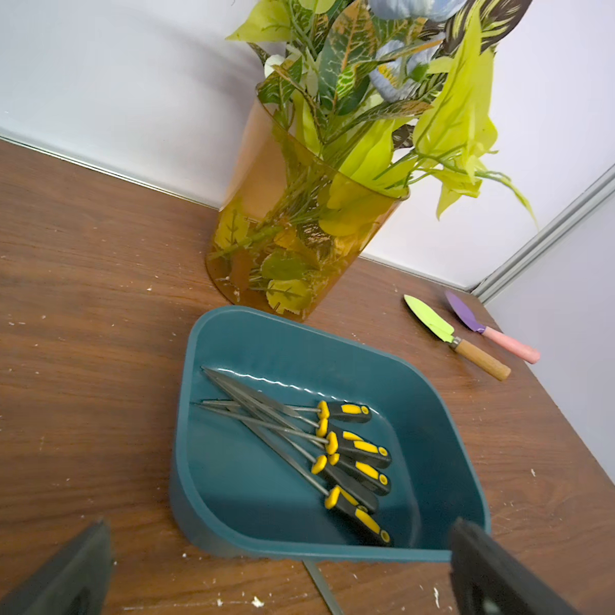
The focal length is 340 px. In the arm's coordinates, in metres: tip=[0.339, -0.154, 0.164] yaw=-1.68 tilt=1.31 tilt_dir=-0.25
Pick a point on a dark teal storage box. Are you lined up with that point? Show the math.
Dark teal storage box: at (246, 507)
Where the gripper would land, going straight down: below the picture
Gap right in the picture ≈ 0.051 m
Gap up in the picture ≈ 0.065 m
Picture right, in the arm's axes = (cos(yaw), sin(yaw)) = (cos(-1.68), sin(-1.68)) = (-0.109, -0.994)
Picture up, in the arm's axes = (-sin(yaw), cos(yaw)) = (0.994, -0.109)
Move = gap right × picture right + gap up × picture up = 0.051 × (-0.109, -0.994) + 0.065 × (0.994, -0.109) = (0.059, -0.058) m
Target = tip + move = (0.339, -0.154) + (0.059, -0.058) = (0.398, -0.212) m
Distance to move = √(0.059² + (-0.058)²) = 0.083 m
Lined up (within 0.02 m)? 0.083 ≥ 0.02, so no
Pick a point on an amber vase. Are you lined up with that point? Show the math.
Amber vase: at (300, 219)
Where the gripper would land, going straight down: below the picture
Gap right in the picture ≈ 0.043 m
Gap up in the picture ≈ 0.262 m
Picture right, in the arm's axes = (cos(yaw), sin(yaw)) = (cos(-1.68), sin(-1.68)) = (-0.109, -0.994)
Picture up, in the arm's axes = (-sin(yaw), cos(yaw)) = (0.994, -0.109)
Move = gap right × picture right + gap up × picture up = 0.043 × (-0.109, -0.994) + 0.262 × (0.994, -0.109) = (0.256, -0.071) m
Target = tip + move = (0.339, -0.154) + (0.256, -0.071) = (0.595, -0.225) m
Distance to move = √(0.256² + (-0.071)²) = 0.266 m
Lined up (within 0.02 m)? 0.266 ≥ 0.02, so no
